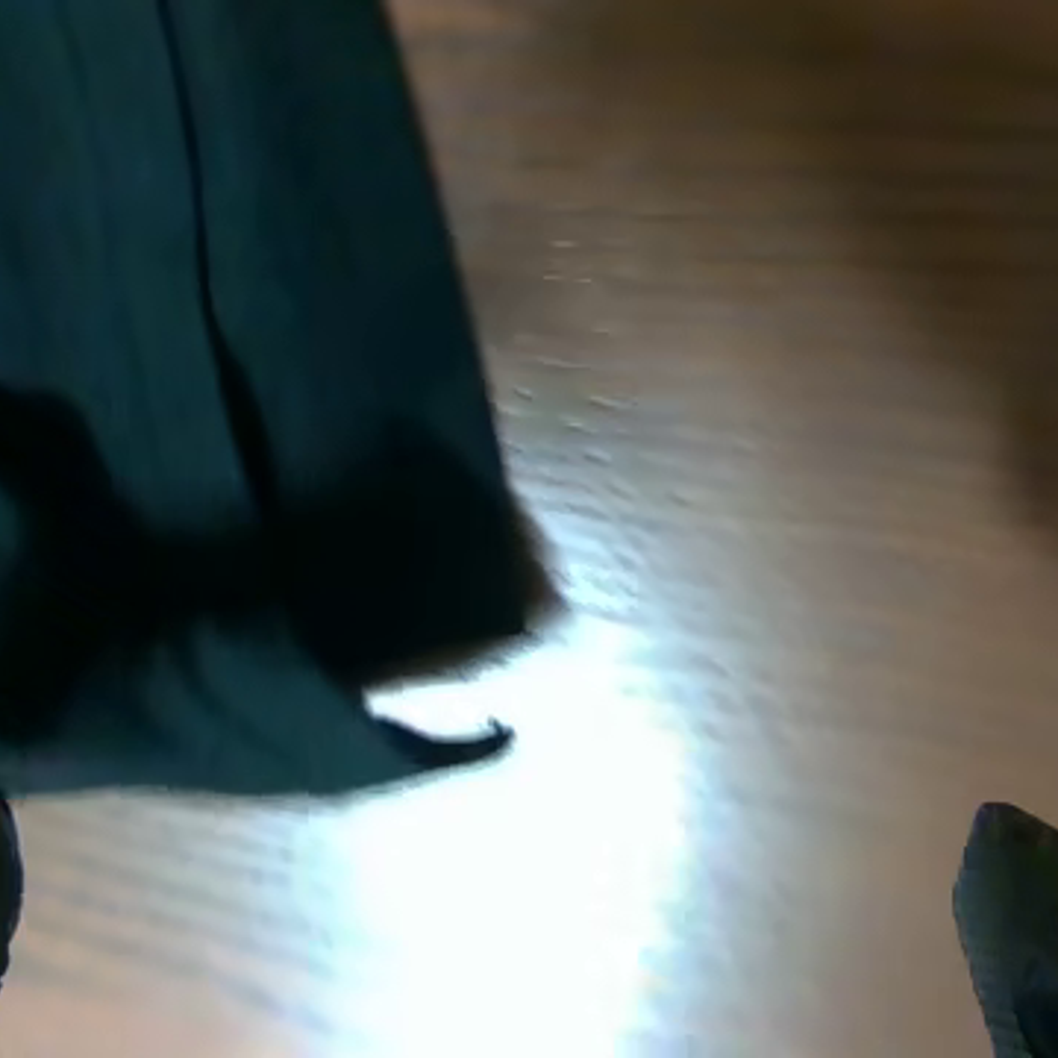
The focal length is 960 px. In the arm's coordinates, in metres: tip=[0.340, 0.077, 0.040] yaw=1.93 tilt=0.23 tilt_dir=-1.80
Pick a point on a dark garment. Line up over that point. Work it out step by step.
Dark garment: at (30, 465)
Spot straight below the gripper: (557, 655)
Offset right in the picture ≈ -0.084 m
Offset up in the picture ≈ 0.025 m
Picture right, in the arm's axes = (cos(yaw), sin(yaw)) = (cos(1.93), sin(1.93)) = (-0.352, 0.936)
Picture up, in the arm's axes = (-sin(yaw), cos(yaw)) = (-0.936, -0.352)
Move = offset right × picture right + offset up × picture up = -0.084 × (-0.352, 0.936) + 0.025 × (-0.936, -0.352) = (0.006, -0.087) m
Target = tip + move = (0.340, 0.077) + (0.006, -0.087) = (0.346, -0.010) m
Length of the move = √(0.006² + (-0.087)²) = 0.087 m
Lined up to begin with (within 0.02 m)? 0.087 ≥ 0.02, so no
